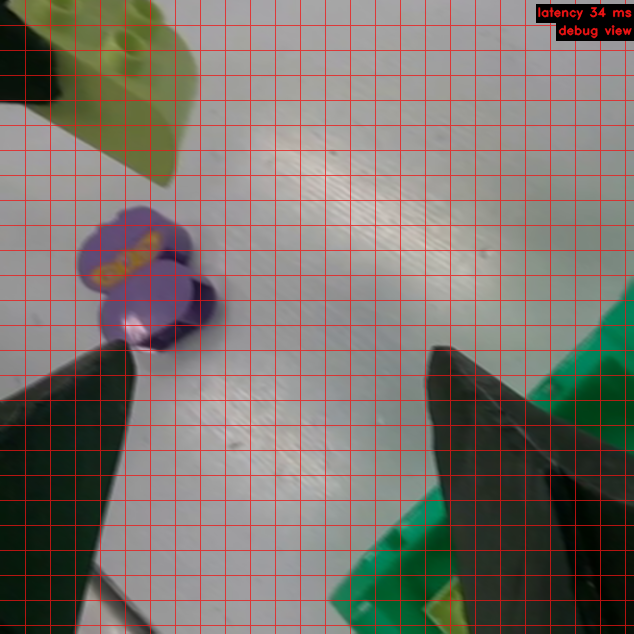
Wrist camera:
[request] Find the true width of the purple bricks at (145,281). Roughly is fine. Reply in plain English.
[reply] The real-world width of the purple bricks at (145,281) is close to 47 millimetres.
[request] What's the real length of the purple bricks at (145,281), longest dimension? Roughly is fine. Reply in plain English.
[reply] The span of the purple bricks at (145,281) along its longest direction is 66 millimetres.
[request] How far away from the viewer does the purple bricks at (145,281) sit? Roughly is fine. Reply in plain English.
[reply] The camera is separated from the purple bricks at (145,281) by 391 millimetres.
